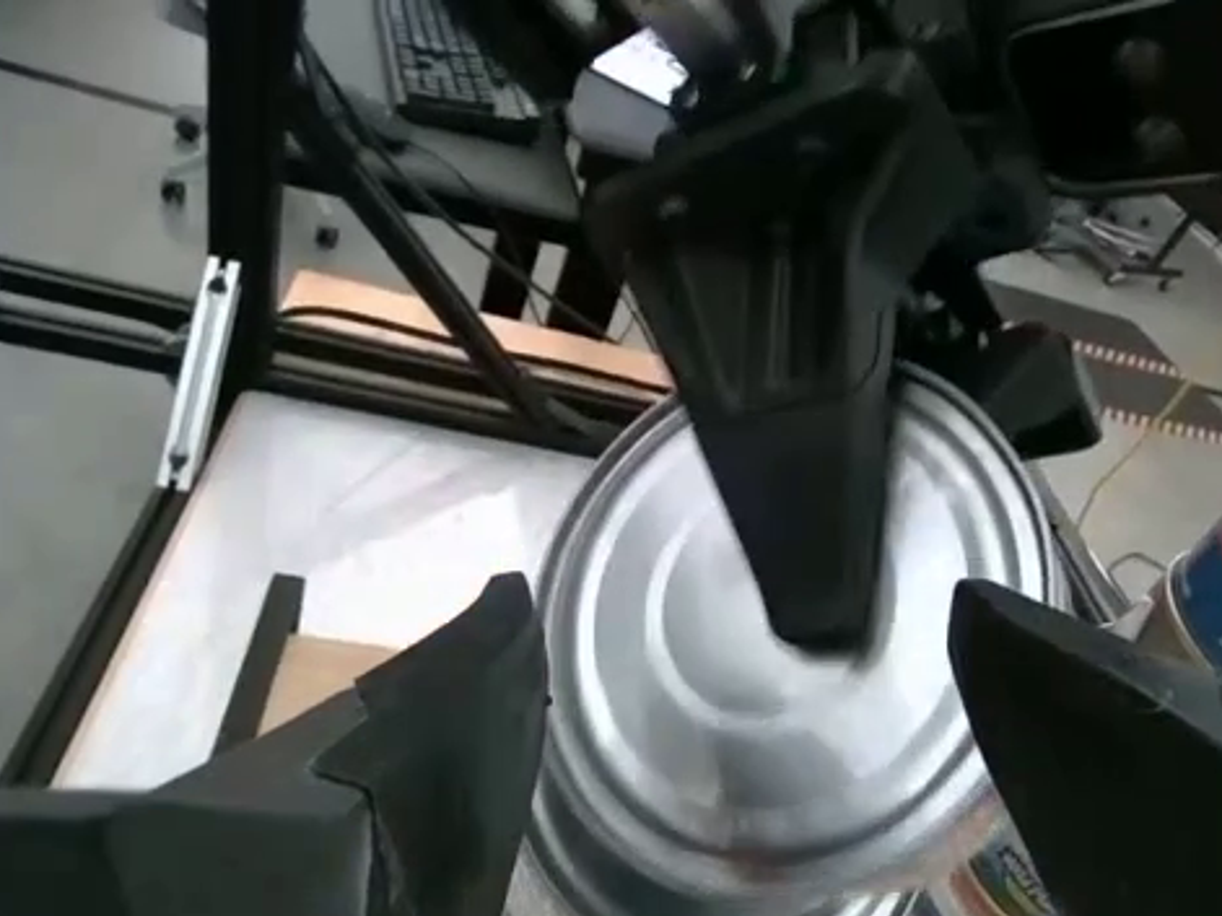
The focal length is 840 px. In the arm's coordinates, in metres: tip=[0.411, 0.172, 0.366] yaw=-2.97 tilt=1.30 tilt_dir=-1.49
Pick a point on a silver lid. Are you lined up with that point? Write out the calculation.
Silver lid: pixel (652, 624)
Where the gripper would land if lowered vertically: (694, 753)
Error right in the image ≈ -0.008 m
Error up in the image ≈ 0.023 m
Image right, in the arm's axes = (cos(yaw), sin(yaw)) = (cos(-2.97), sin(-2.97)) = (-0.985, -0.171)
Image up, in the arm's axes = (-sin(yaw), cos(yaw)) = (0.171, -0.985)
Move = error right × image right + error up × image up = -0.008 × (-0.985, -0.171) + 0.023 × (0.171, -0.985) = (0.012, -0.021) m
Target = tip + move = (0.411, 0.172) + (0.012, -0.021) = (0.423, 0.151) m
Distance to move = √(0.012² + (-0.021)²) = 0.024 m
Lined up (within 0.02 m)? 0.024 ≥ 0.02, so no
